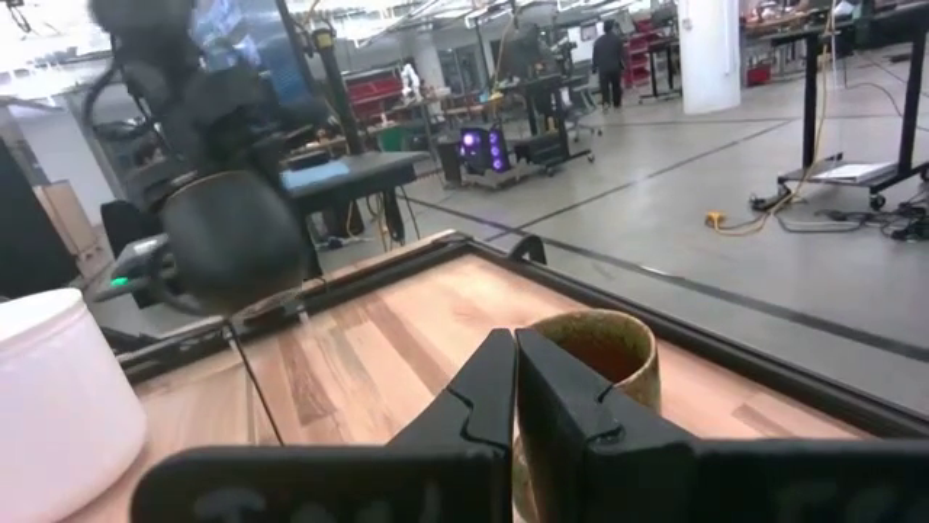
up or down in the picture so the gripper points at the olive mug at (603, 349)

down

